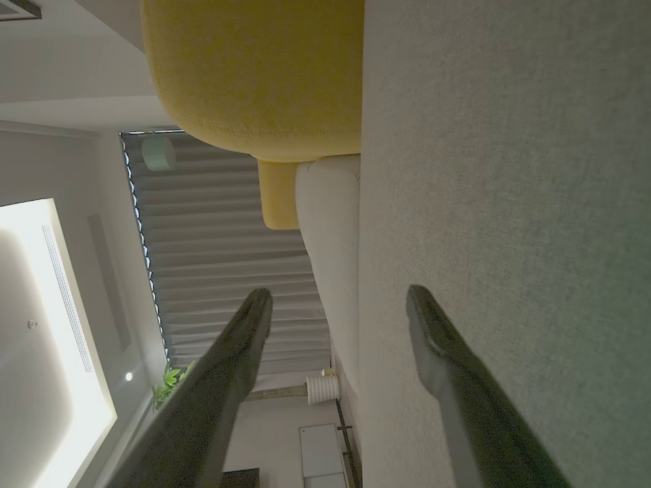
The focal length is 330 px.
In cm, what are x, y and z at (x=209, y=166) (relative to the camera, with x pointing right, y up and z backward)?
(-124.6, 83.1, -370.4)

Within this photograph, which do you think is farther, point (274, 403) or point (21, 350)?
point (274, 403)

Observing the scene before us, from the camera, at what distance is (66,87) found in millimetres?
1675

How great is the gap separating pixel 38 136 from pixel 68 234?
829 millimetres

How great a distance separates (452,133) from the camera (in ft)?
0.596

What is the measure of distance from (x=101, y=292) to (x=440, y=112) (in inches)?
160.31

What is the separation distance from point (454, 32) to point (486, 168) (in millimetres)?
78

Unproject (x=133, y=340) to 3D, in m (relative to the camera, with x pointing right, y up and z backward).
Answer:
(-2.350, -1.182, -4.024)

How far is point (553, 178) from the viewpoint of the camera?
120 mm

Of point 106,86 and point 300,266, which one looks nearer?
point 106,86

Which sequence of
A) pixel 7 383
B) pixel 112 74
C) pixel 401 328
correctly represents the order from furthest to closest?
1. pixel 7 383
2. pixel 112 74
3. pixel 401 328

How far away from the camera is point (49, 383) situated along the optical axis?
8.819 feet

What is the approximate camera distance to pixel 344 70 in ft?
1.699

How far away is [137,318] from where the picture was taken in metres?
3.986

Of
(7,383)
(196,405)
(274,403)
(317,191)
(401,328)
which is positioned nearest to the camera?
(196,405)

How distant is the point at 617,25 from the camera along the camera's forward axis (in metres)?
0.095

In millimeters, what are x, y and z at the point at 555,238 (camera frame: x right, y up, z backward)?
(85, 2, -120)

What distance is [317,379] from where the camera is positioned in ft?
11.950

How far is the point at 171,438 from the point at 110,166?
4243mm

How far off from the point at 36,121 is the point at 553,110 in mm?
3226

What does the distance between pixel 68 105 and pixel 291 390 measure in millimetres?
3178

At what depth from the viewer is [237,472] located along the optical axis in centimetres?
281.5
